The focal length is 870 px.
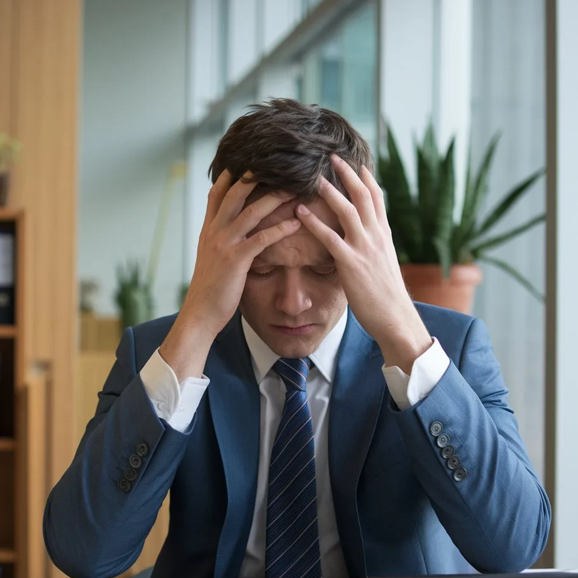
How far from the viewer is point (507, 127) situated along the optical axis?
3.14 metres

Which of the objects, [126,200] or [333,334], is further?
[126,200]

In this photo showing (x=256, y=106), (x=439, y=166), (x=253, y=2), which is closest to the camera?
(x=256, y=106)

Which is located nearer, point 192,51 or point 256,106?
point 256,106

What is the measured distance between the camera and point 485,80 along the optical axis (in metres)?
3.33

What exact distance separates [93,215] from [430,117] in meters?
5.21

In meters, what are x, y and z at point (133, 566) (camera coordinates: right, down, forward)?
(-0.68, 1.21, 3.77)

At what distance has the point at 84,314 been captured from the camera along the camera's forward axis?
6.77m

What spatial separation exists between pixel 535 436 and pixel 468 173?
0.91 metres

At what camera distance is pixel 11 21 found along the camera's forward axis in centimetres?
376

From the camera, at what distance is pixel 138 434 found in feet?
4.37

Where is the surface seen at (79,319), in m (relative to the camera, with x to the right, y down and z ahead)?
(-1.49, 0.22, 6.19)

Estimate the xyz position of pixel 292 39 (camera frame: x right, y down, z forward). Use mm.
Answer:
(20, -1582, 5509)

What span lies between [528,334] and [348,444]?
1702 mm

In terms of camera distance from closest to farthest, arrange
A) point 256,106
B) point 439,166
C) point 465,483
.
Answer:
point 465,483 → point 256,106 → point 439,166

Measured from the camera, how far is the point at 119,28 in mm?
7851

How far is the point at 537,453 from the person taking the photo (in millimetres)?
2883

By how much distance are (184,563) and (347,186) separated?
2.32 ft

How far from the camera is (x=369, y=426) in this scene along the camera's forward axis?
147 cm

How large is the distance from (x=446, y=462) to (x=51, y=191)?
284cm

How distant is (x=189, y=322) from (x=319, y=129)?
1.27 feet

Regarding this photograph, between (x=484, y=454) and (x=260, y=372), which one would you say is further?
(x=260, y=372)

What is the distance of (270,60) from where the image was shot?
6053 mm
